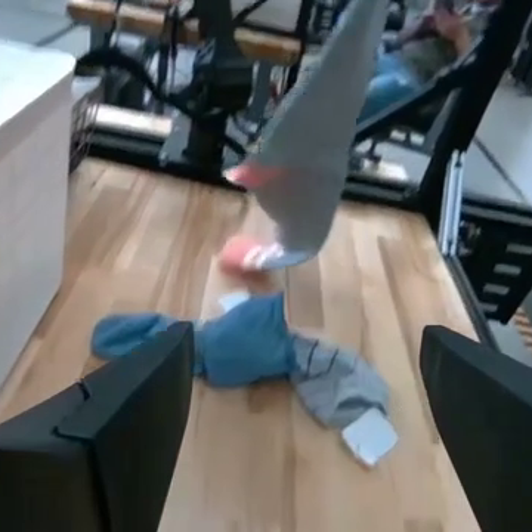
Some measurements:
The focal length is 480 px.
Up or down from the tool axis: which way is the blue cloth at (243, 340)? down
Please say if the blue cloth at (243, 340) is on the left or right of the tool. left
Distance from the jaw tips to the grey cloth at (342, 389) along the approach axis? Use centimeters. about 26.8cm
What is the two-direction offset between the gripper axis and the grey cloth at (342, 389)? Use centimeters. right by 5.8cm and down by 19.0cm
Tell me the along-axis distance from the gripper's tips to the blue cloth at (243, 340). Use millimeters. about 283mm
